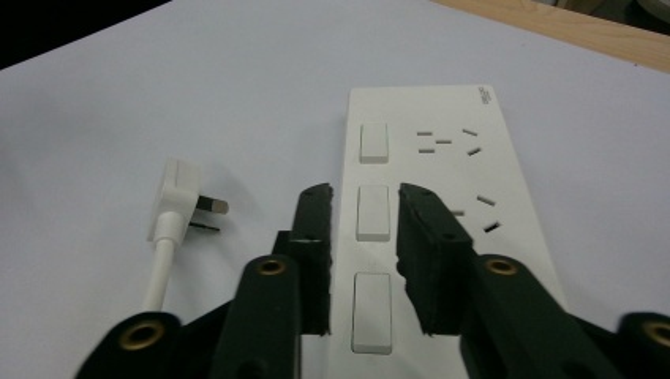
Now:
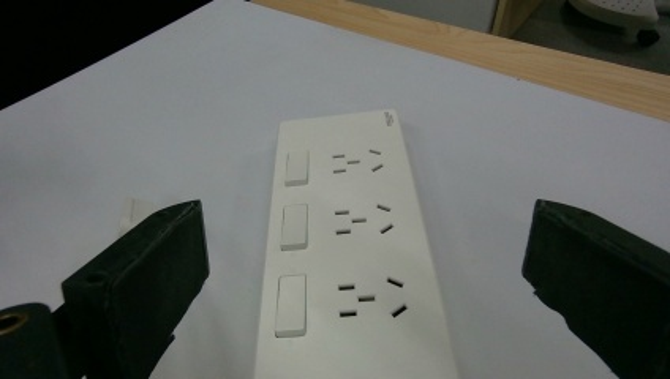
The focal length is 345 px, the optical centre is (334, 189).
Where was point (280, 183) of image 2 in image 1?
[353, 159]
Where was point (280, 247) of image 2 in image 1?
[356, 236]
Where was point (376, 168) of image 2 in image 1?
[473, 151]
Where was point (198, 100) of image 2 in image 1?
[251, 60]
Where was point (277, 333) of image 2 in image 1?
[354, 346]
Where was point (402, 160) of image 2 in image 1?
[505, 145]
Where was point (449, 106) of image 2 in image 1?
[548, 90]
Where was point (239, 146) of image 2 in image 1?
[297, 113]
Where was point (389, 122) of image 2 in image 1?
[485, 99]
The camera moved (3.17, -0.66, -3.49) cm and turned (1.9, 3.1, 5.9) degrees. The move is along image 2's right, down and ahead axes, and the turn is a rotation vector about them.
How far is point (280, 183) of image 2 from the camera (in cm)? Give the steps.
Same point in image 1: (353, 159)
Lens distortion: small
Without the rotation = (353, 159) rotated by (-1.9, -3.1, -5.9) degrees = (332, 170)
Shift in x = 332 - 280 = 52 px
Pixels from centre = 332 - 334 = -2 px
Depth = (focal length * move right - pixels from centre * move ahead) / shift = (345 * 3.17 - (-2) * (-3.49)) / 52 = (1093.65 - 6.98) / 52 = 1086.67 / 52 = 20.9 cm
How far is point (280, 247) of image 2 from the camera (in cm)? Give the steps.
Same point in image 1: (356, 236)
Lens distortion: small
Without the rotation = (356, 236) rotated by (-1.9, -3.1, -5.9) degrees = (343, 246)
Shift in x = 343 - 280 = 63 px
Pixels from centre = 343 - 334 = 9 px
Depth = (focal length * move right - pixels from centre * move ahead) / shift = (345 * 3.17 - 9 * (-3.49)) / 63 = (1093.65 - (-31.41)) / 63 = 1125.06 / 63 = 17.9 cm
